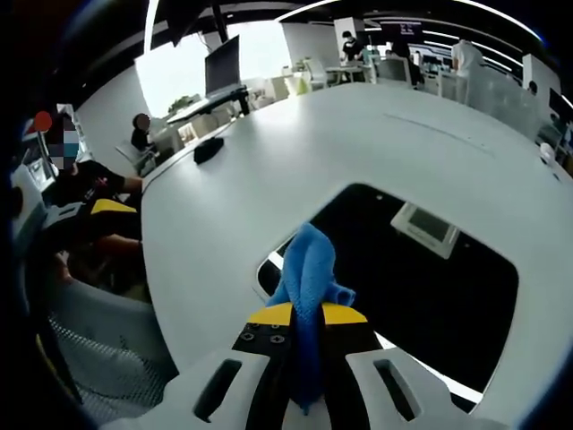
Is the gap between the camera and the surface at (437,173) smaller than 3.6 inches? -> No
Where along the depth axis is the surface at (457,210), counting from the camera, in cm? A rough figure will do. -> It's about 16 centimetres away.
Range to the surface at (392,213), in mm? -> The camera is 171 millimetres from the surface at (392,213).
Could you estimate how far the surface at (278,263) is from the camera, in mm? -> Approximately 159 millimetres.
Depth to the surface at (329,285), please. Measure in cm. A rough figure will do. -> Around 11 centimetres.
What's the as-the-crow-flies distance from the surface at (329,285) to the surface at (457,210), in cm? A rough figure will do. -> That's roughly 18 centimetres.
